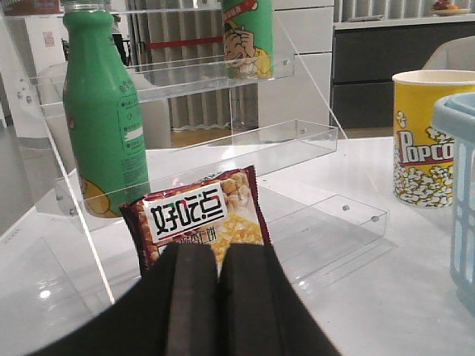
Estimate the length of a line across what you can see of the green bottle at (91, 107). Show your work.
Actual size ≈ 6.3 cm
Edges: (65, 113), (137, 99)
Apparent size = sqrt((137 - 65)^2 + (113 - 99)^2) = 73 px
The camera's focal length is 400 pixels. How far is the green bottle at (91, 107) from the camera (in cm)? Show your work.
Distance = focal length * actual size / apparent size = 400 * 6.3 / 73 = 34.5 cm
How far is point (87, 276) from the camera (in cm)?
47.6
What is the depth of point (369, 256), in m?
0.478
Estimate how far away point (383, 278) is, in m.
0.438
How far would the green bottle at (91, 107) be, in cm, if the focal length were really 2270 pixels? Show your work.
Distance = focal length * actual size / apparent size = 2270 * 6.3 / 73 = 195.9 cm
